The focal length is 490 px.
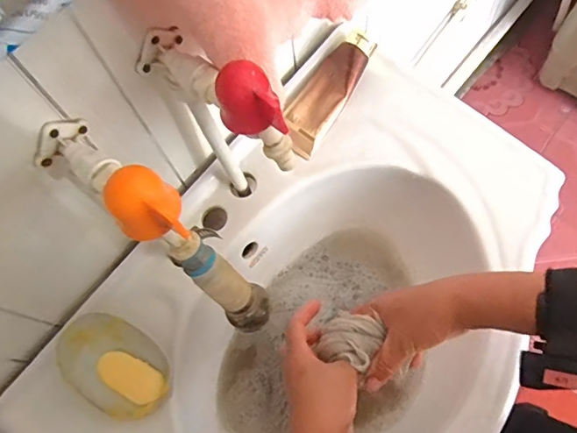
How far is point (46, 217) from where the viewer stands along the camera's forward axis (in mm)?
412

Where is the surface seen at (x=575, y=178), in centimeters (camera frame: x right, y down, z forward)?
(79.6, -10.6, 135.1)

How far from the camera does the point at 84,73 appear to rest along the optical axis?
1.168 ft

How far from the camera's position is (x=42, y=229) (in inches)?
16.42

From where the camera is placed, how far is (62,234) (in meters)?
0.438

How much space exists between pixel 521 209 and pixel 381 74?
22.8cm

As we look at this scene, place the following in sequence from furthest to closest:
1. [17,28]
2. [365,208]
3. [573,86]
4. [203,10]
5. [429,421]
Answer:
[573,86]
[365,208]
[429,421]
[203,10]
[17,28]

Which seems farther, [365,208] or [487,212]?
[365,208]

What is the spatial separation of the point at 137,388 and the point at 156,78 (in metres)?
0.296

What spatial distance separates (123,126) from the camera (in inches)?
16.56

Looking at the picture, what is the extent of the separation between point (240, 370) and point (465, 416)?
0.828 feet

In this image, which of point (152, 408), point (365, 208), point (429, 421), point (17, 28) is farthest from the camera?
point (365, 208)

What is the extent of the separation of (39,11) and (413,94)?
438mm

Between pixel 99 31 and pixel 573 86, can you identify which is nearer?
pixel 99 31

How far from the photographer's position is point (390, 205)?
603mm

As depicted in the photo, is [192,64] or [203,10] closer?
[203,10]

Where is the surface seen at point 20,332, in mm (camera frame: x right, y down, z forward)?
(-258, 112, 470)

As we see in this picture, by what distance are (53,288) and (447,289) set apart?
37.0 centimetres

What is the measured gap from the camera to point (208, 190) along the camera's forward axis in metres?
0.554

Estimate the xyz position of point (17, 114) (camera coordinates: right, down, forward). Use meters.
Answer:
(-0.182, -0.069, 0.327)

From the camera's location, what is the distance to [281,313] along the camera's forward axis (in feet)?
2.011

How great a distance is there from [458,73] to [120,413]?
1385 mm

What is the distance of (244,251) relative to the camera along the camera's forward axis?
56.7 centimetres
